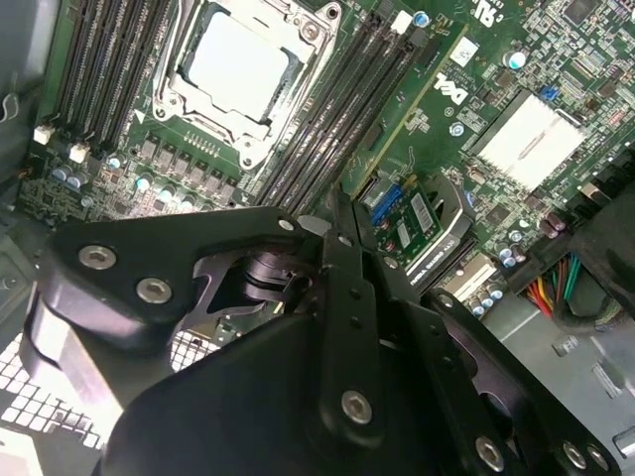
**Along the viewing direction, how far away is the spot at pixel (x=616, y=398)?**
Looks like 19.8 centimetres.

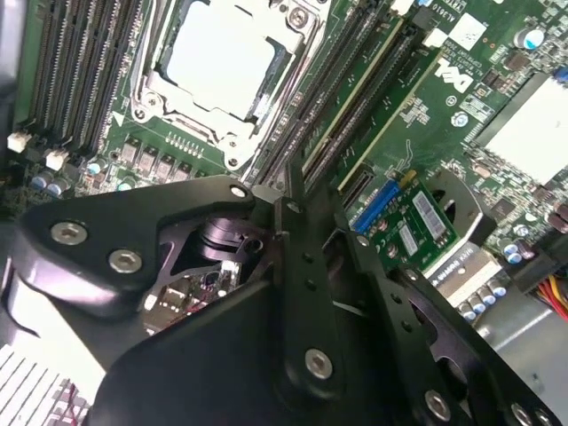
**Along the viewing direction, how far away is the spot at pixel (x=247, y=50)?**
Looks like 16.5 centimetres.

